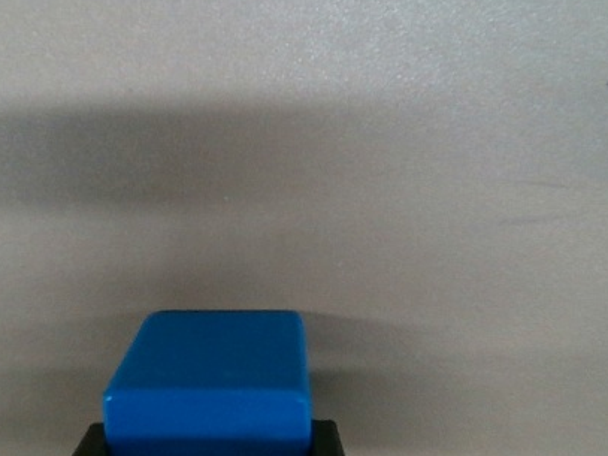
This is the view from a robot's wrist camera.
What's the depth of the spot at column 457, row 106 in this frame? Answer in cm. ~17 cm.
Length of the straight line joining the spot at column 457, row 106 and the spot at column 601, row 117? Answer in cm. ~4 cm.
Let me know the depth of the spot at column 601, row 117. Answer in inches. ~7 in.
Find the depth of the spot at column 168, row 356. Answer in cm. ~15 cm.
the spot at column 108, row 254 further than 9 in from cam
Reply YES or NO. NO.
